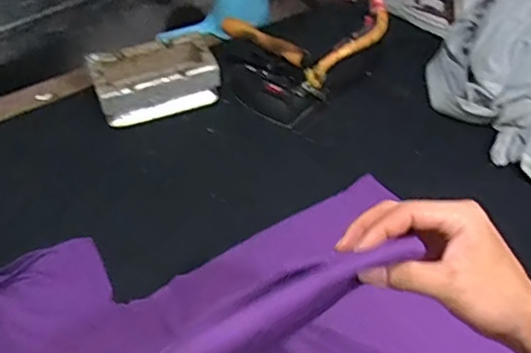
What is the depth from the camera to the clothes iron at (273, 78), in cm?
103.0
